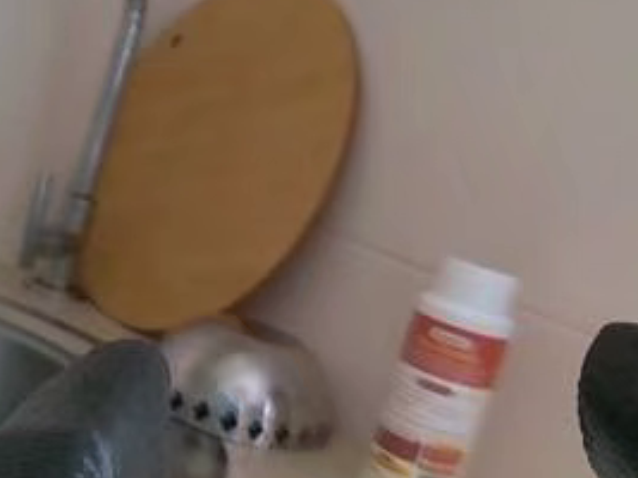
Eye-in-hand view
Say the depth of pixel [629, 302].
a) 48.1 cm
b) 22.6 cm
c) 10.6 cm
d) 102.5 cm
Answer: a)
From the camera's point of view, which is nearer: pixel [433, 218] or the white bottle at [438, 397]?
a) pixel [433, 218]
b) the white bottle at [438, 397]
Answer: b)
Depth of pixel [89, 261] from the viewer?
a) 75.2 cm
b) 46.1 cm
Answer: a)
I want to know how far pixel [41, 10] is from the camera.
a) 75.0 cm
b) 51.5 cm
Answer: a)
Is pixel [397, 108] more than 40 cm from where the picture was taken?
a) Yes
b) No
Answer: a)
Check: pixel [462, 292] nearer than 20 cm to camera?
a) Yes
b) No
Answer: b)
